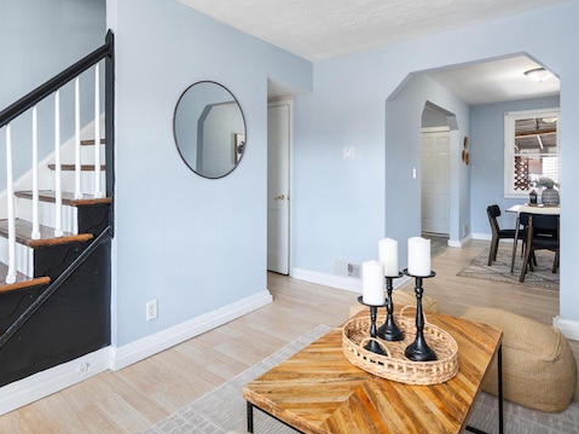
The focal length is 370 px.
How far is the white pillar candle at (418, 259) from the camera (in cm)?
128.0
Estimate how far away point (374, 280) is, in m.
1.243
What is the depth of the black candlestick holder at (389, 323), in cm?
147.2
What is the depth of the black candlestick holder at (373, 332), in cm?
132.0
